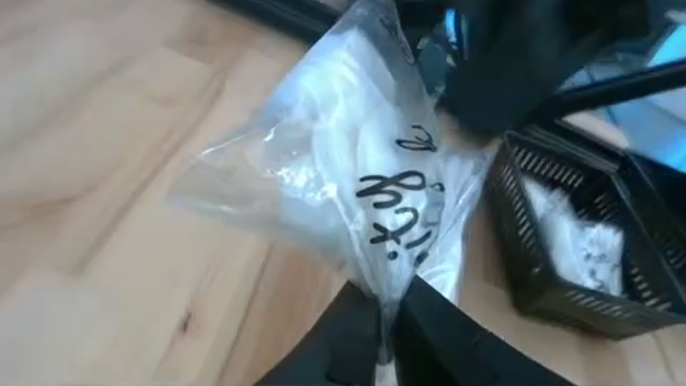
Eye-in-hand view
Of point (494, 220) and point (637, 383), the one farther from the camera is point (494, 220).
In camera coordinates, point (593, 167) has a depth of 16 inches.
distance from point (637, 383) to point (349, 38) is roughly 13 inches
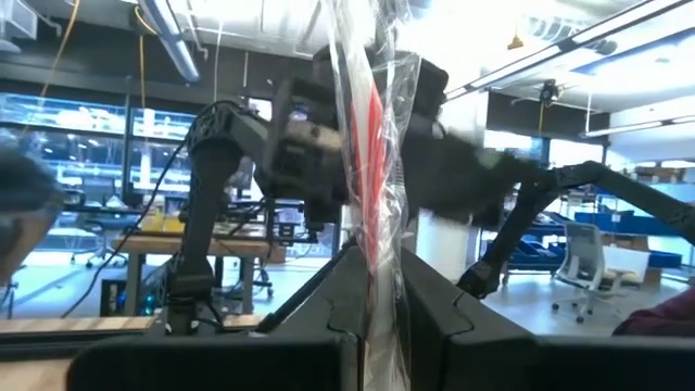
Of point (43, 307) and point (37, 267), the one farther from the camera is point (37, 267).
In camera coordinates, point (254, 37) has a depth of 166 inches.
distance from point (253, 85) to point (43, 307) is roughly 122 inches
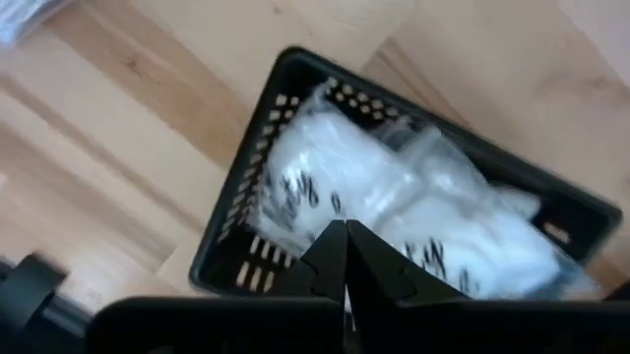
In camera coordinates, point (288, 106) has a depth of 5 inches.
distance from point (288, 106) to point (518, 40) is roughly 5 inches
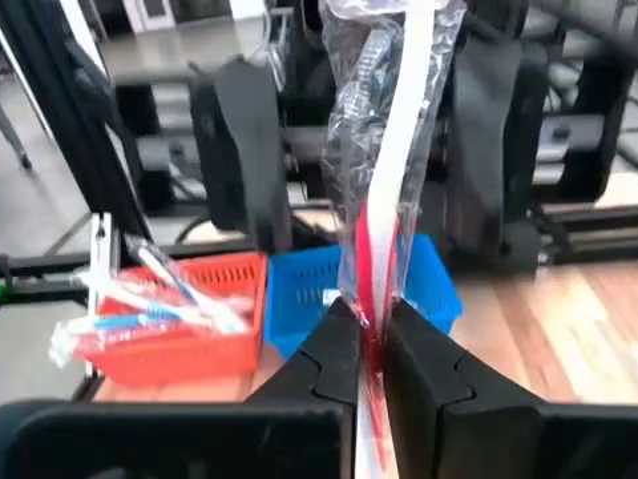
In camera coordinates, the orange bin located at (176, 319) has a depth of 15 inches.
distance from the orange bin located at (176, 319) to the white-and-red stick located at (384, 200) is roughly 13 inches
